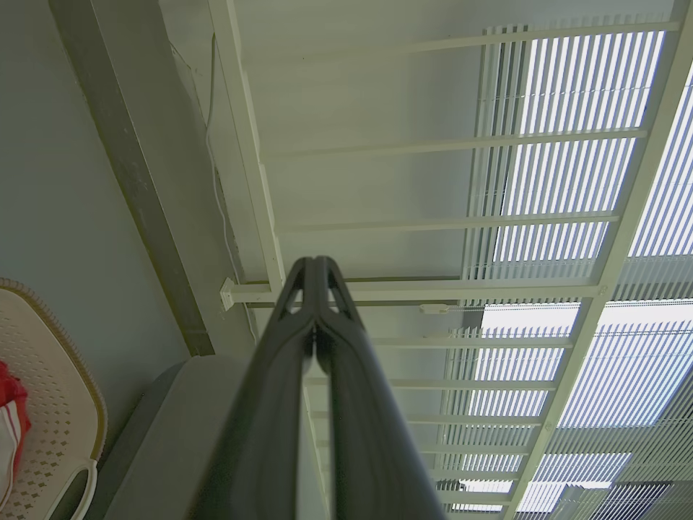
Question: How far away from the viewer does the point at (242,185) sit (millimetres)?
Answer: The point at (242,185) sits about 1017 millimetres away.

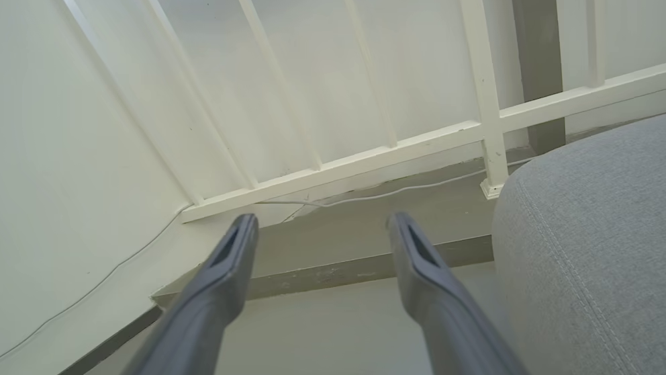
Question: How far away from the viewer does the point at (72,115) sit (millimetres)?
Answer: The point at (72,115) sits about 755 millimetres away.

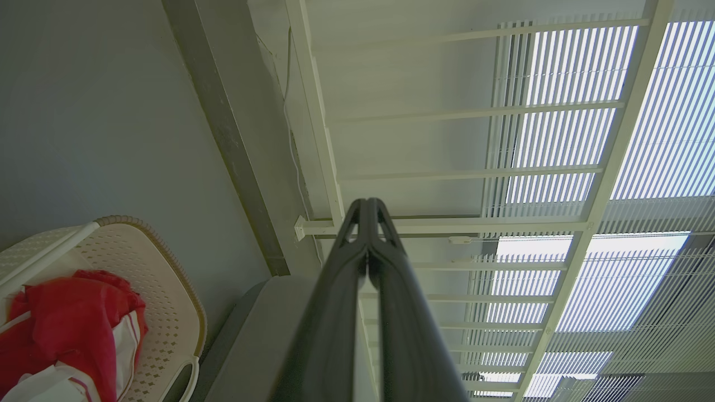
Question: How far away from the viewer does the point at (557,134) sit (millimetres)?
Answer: The point at (557,134) sits about 824 millimetres away.

